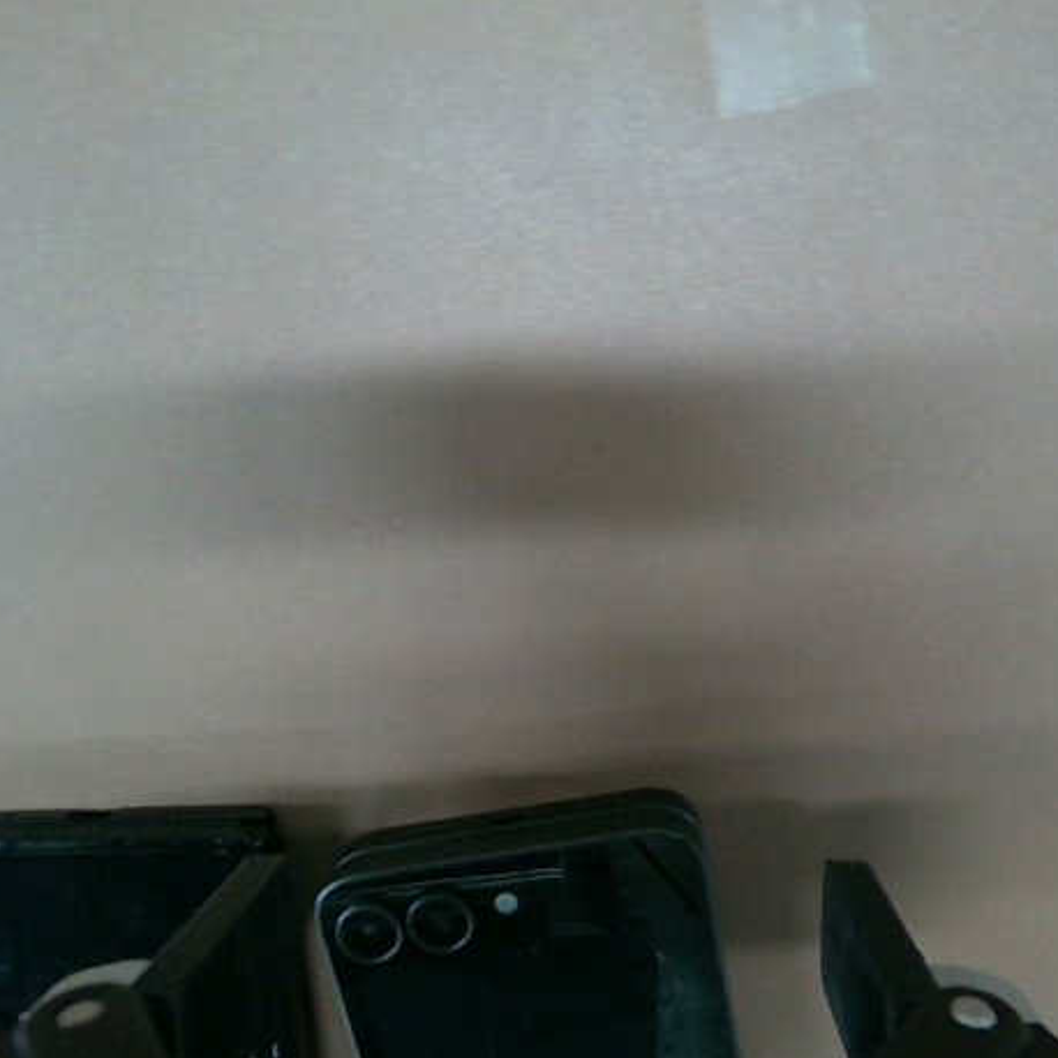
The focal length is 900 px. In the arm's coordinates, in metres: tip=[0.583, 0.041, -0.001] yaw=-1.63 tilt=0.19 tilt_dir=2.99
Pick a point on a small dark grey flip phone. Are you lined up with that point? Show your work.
Small dark grey flip phone: at (530, 959)
Spot straight below the gripper: (560, 879)
Offset right in the picture: about -0.005 m
Offset up in the picture: about -0.010 m
Picture right, in the arm's axes = (cos(yaw), sin(yaw)) = (cos(-1.63), sin(-1.63)) = (-0.059, -0.998)
Picture up, in the arm's axes = (-sin(yaw), cos(yaw)) = (0.998, -0.059)
Move = offset right * picture right + offset up * picture up = -0.005 * (-0.059, -0.998) + (-0.010) * (0.998, -0.059) = (-0.010, 0.006) m
New position = tip + move = (0.583, 0.041) + (-0.010, 0.006) = (0.573, 0.047) m
Length of the move = sqrt((-0.010)^2 + 0.006^2) = 0.012 m
Lined up (within 0.02 m)? 0.012 < 0.02, so yes
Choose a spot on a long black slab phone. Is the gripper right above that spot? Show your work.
Long black slab phone: at (91, 925)
Spot straight below the gripper: (560, 879)
Offset right in the picture: about -0.089 m
Offset up in the picture: about -0.008 m
Picture right, in the arm's axes = (cos(yaw), sin(yaw)) = (cos(-1.63), sin(-1.63)) = (-0.059, -0.998)
Picture up, in the arm's axes = (-sin(yaw), cos(yaw)) = (0.998, -0.059)
Move = offset right * picture right + offset up * picture up = -0.089 * (-0.059, -0.998) + (-0.008) * (0.998, -0.059) = (-0.003, 0.089) m
New position = tip + move = (0.583, 0.041) + (-0.003, 0.089) = (0.580, 0.130) m
Length of the move = sqrt((-0.003)^2 + 0.089^2) = 0.089 m
Lined up (within 0.02 m)? 0.089 >= 0.02, so no
